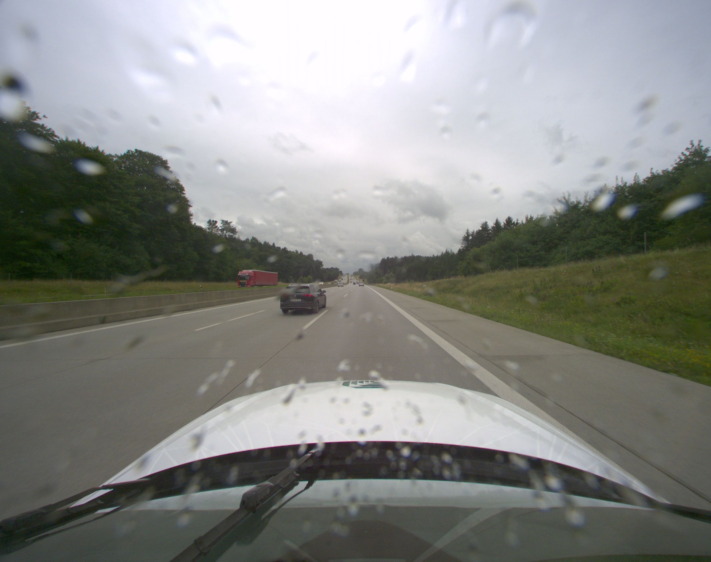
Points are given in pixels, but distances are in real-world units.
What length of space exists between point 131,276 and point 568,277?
6454 centimetres

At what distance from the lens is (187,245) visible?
63776 millimetres

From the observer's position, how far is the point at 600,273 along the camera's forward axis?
14.5m

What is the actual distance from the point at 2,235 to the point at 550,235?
2784 inches

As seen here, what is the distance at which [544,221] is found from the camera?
116ft

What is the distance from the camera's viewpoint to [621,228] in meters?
27.2

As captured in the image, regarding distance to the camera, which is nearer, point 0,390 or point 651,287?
point 0,390

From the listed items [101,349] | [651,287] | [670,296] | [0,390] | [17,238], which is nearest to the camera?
[0,390]

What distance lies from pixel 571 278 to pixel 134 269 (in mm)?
62531

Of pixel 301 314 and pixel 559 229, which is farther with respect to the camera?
pixel 559 229

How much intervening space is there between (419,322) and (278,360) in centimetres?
599

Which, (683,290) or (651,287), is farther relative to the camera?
(651,287)

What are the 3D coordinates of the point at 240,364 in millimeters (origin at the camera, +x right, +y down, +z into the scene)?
(-2234, 1556, 4962)

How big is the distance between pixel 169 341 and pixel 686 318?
14373 millimetres

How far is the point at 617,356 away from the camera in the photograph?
5140 mm

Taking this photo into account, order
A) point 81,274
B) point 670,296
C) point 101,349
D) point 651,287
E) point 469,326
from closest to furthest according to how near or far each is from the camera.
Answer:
point 101,349, point 469,326, point 670,296, point 651,287, point 81,274

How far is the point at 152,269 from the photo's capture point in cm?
5351

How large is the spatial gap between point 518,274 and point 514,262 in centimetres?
1752

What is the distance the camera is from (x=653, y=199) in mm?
24918

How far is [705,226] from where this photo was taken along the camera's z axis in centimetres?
1751

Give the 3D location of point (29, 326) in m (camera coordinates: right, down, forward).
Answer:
(-10.33, 1.45, 8.31)

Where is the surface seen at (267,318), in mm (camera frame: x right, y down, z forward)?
(-4028, 1641, 11461)

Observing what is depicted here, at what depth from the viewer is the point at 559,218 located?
117 feet
